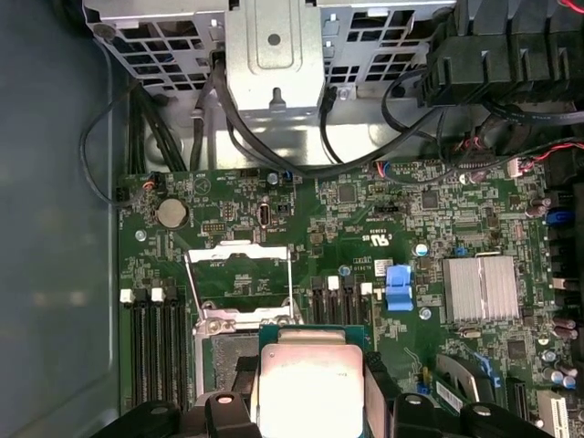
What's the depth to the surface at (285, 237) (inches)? 10.0 inches.
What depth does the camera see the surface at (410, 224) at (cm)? 25.3 centimetres.
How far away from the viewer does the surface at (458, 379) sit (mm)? 194 millimetres.
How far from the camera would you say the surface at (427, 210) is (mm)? 254 millimetres.
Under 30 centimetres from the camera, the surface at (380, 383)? Yes.
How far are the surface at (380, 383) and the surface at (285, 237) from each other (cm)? 13.9 centimetres.
